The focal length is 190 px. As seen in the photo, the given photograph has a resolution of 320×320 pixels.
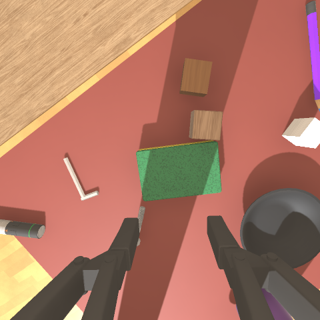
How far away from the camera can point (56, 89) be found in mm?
1035

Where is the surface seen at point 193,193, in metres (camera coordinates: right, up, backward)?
(0.043, -0.042, -0.240)

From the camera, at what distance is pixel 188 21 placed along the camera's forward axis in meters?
0.230

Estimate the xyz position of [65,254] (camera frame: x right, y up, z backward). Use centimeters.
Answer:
(-13.8, -13.9, -28.8)

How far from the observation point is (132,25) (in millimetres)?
969

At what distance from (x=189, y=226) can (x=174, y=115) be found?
0.514 ft

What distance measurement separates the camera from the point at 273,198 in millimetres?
256

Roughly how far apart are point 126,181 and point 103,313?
0.660 feet

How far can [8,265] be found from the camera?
0.295m

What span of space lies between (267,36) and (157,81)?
143mm

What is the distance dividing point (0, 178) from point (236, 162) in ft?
1.057

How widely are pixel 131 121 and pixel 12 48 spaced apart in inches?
45.83

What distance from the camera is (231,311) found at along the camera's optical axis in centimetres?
29.6

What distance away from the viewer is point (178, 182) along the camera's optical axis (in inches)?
9.39

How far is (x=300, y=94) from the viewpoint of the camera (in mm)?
239

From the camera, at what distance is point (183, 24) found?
9.09 inches

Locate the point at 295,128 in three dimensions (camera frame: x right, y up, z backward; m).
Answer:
(0.166, 0.039, -0.232)
